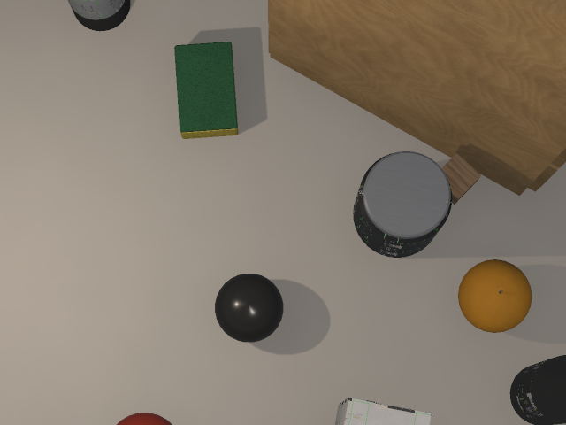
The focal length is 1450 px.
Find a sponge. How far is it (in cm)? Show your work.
Position in the image: (206, 90)
Opposite edges: (202, 43), (209, 137)
Apparent size = sqrt((209 - 202)^2 + (137 - 43)^2) = 94 px
Actual size ≈ 9.3 cm
Depth = focal length * actual size / apparent size = 1450 * 9.3 / 94 = 143.5 cm
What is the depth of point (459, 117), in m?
1.316
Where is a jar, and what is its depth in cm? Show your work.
Position in the image: (401, 204)
Opposite edges: (364, 176), (437, 231)
Apparent size = sqrt((437 - 364)^2 + (231 - 176)^2) = 91 px
Actual size ≈ 8.6 cm
Depth = focal length * actual size / apparent size = 1450 * 8.6 / 91 = 137.0 cm
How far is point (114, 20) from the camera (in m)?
1.465
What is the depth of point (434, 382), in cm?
142.9
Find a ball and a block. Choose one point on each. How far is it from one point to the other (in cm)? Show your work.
Ball: pixel (248, 307), depth ≈ 137.3 cm
Block: pixel (460, 176), depth ≈ 142.9 cm
Gap in the image plane ≈ 24.2 cm
Depth gap = 142.9 - 137.3 = 5.6 cm
Distance = sqrt(gap in the image plane^2 + depth gap^2) = sqrt(24.2^2 + 5.6^2) = 24.8 cm
